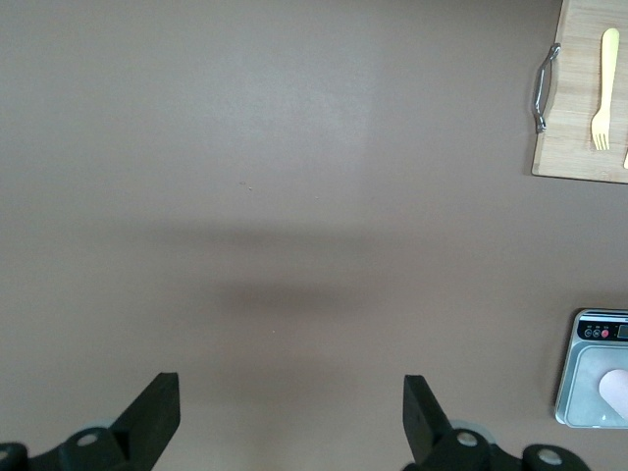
The point at 538,49 lies at roughly 0.522 metres from the camera.
Seen from the camera, the point at 377,275 lies at a depth of 0.569 metres.
From where the picture was taken, the point at 202,207 is about 0.527 metres away.
Of the point at 598,439 and the point at 570,62, the one sitting further away is the point at 598,439.
